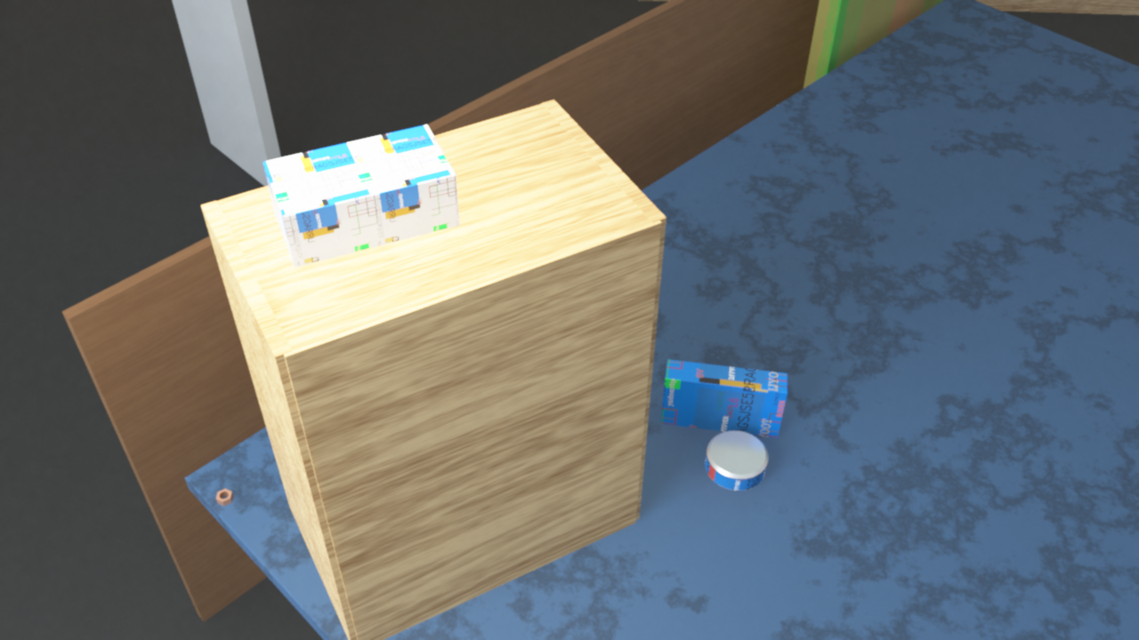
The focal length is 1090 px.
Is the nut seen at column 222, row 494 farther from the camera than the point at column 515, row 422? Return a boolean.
True
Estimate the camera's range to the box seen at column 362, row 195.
Estimated at 1.0 m.
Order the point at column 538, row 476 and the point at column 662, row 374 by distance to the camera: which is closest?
The point at column 538, row 476 is nearer the lens.
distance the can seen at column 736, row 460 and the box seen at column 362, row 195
Roughly 0.7 m in a straight line.
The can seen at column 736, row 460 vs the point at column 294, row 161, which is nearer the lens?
That would be the point at column 294, row 161.
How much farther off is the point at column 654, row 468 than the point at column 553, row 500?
0.2 m more distance.
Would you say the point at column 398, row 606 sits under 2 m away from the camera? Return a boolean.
True
